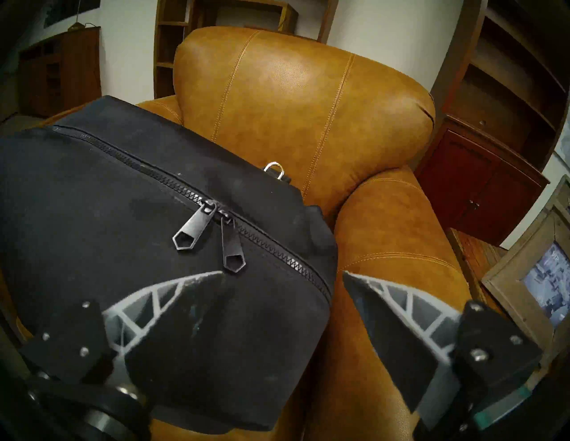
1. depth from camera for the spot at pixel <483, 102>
Roughly 44.9 in.
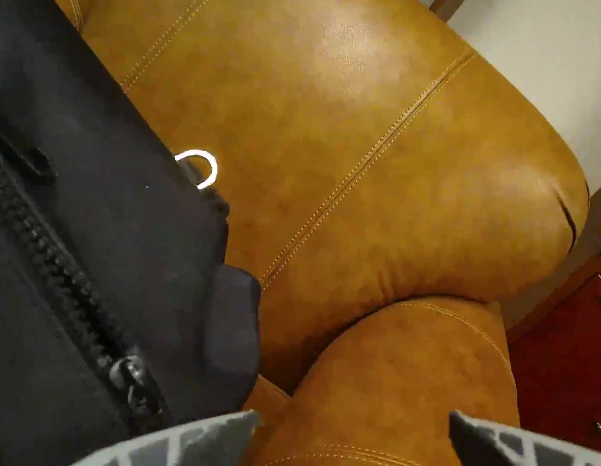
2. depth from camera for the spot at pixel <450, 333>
Roughly 20.2 in.
